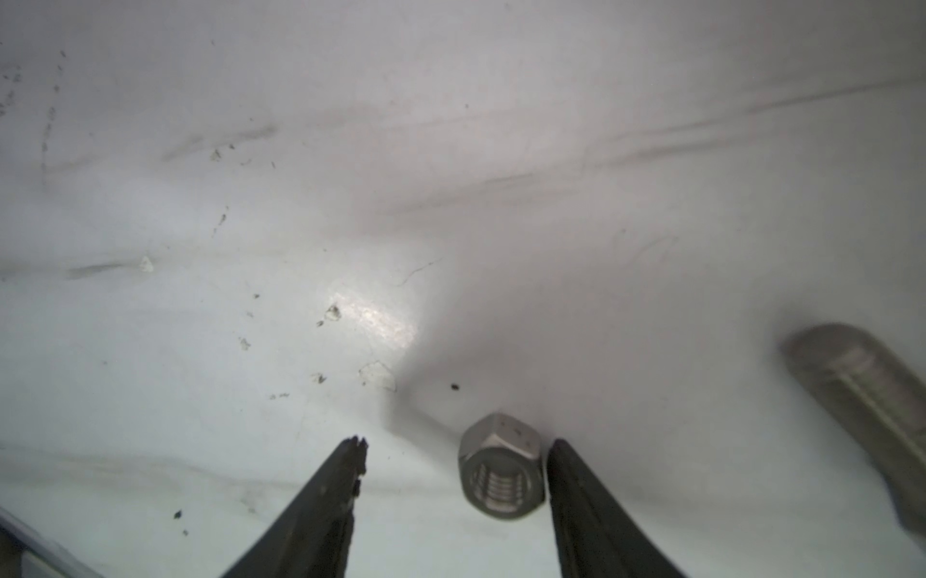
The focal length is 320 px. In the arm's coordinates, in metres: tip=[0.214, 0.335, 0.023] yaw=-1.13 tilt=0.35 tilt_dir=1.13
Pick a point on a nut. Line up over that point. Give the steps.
Nut: pixel (499, 446)
Going straight down, the gripper lands at: (454, 439)
Error right in the image: about 0.015 m
Error up in the image: about 0.007 m, ignoring height (the point only appears below the landing spot because of the viewpoint)
Image right, in the arm's axes = (cos(yaw), sin(yaw)) = (cos(-1.13), sin(-1.13)) = (0.427, -0.904)
Image up, in the arm's axes = (-sin(yaw), cos(yaw)) = (0.904, 0.427)
Move = error right * image right + error up * image up = 0.015 * (0.427, -0.904) + 0.007 * (0.904, 0.427) = (0.013, -0.011) m
Goal = tip + move = (0.214, 0.335) + (0.013, -0.011) = (0.227, 0.324) m
Length of the move = sqrt(0.013^2 + (-0.011)^2) = 0.017 m
Lined up before the move (within 0.02 m)? 0.017 < 0.02, so yes
